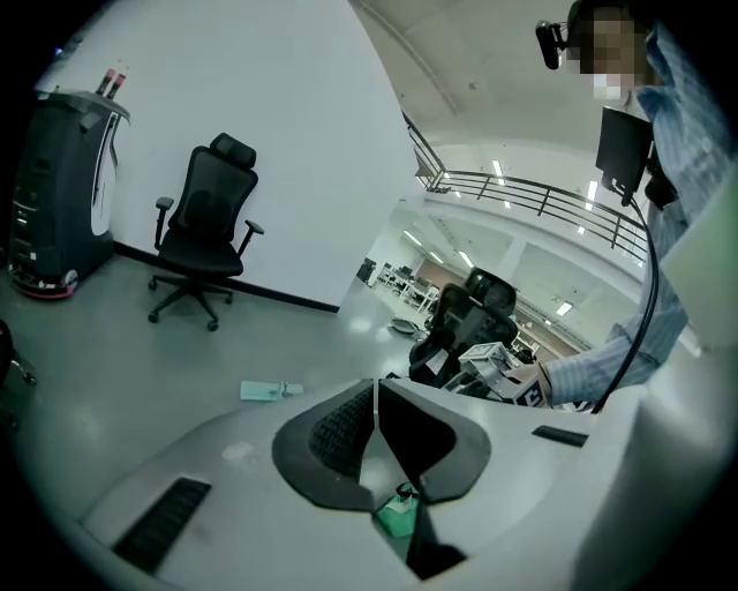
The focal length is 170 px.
### Hey, which is nearer the camera, the point at (390, 329) or the point at (299, 154)?
A) the point at (390, 329) B) the point at (299, 154)
B

### Range to the point at (329, 156)?
A) 2.38 metres B) 1.27 metres
B

### Estimate depth: the point at (397, 176).
A) 1.72 metres B) 3.39 metres C) 2.41 metres
A

### i need the depth for the point at (438, 350)
A) 1.05 metres B) 1.65 metres C) 2.58 metres
A

### Work out how far the point at (398, 234) is from the camera's viewpoint.
A) 10.90 metres B) 42.81 metres C) 5.50 metres D) 21.61 metres
C

### what depth is the point at (419, 137) at
A) 2.97 metres B) 5.41 metres C) 1.64 metres D) 9.83 metres
A

